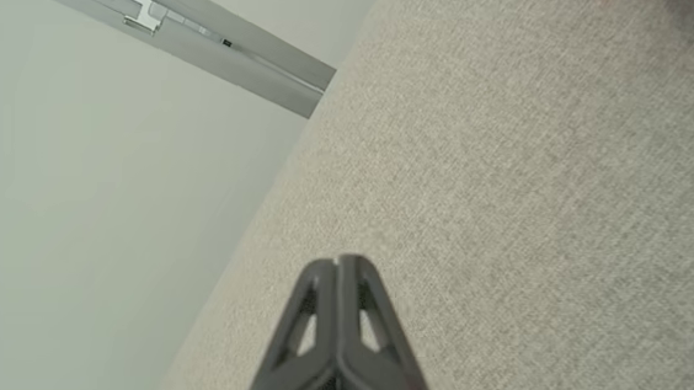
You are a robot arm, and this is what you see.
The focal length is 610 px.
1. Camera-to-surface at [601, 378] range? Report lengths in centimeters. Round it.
The distance from the camera to the surface at [601, 378] comes out to 16 cm.
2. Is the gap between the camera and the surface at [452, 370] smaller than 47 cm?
yes
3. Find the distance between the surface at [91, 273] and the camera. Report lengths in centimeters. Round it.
From the viewpoint of this photo, the surface at [91, 273] is 81 cm away.
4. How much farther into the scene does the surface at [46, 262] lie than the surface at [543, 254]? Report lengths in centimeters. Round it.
Compared with the surface at [543, 254], the surface at [46, 262] is farther from the lens by 59 cm.
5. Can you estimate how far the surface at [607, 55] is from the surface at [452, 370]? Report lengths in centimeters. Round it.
The surface at [607, 55] lies at a distance from the surface at [452, 370] of about 12 cm.
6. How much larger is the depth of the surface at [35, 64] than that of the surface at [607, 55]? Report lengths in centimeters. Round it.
How much farther the surface at [35, 64] is than the surface at [607, 55] from the camera: 48 cm.
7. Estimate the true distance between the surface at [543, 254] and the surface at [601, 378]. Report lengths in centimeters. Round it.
From the surface at [543, 254] to the surface at [601, 378] it is 4 cm.
